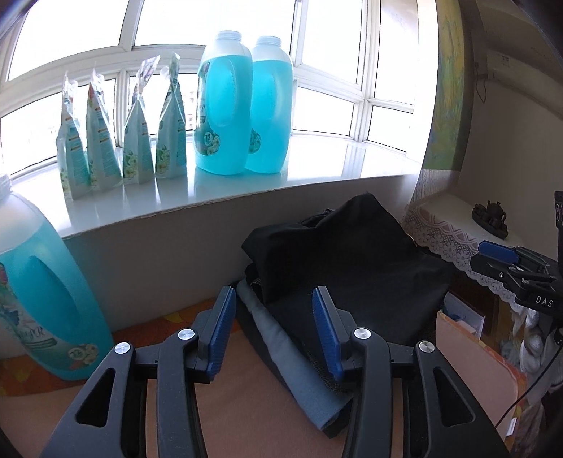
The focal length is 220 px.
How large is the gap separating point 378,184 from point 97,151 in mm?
636

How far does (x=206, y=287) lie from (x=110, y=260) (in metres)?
0.17

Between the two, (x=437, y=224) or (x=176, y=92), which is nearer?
(x=176, y=92)

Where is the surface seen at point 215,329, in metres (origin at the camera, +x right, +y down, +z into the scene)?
(-0.026, 0.040, 0.078)

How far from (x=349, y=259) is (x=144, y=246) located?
0.27m

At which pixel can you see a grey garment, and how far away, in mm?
(279, 341), 252 mm

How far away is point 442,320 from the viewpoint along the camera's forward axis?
34.5 cm

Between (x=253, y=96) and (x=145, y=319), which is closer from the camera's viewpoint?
(x=145, y=319)

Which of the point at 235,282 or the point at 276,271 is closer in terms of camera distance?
the point at 276,271

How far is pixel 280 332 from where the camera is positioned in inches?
10.16

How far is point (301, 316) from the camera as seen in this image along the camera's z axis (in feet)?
0.76

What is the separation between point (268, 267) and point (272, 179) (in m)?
0.20

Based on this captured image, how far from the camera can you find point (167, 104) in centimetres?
30.6

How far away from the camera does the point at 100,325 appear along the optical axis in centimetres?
18.9

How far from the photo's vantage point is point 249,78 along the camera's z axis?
32.0 cm

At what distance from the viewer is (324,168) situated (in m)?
0.50

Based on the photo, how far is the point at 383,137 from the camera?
1.54 meters

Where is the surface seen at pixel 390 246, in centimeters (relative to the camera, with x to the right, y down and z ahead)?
(15.5, 2.4, 28.9)
